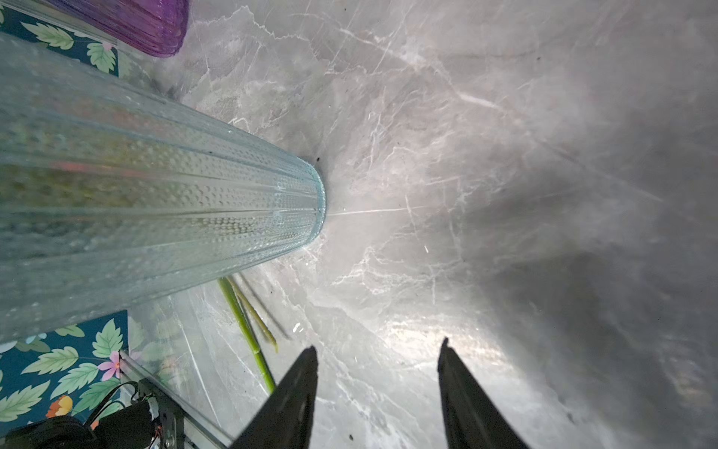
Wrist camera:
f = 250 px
Q: Sideways move to line up with the stem seen at 225,286, please. No need to be exact.
A: Left by 158 mm
Q: Tool tip moves 90 mm along its heading. Still short of the stem seen at 225,286 afterwards? (Y/N)
A: Y
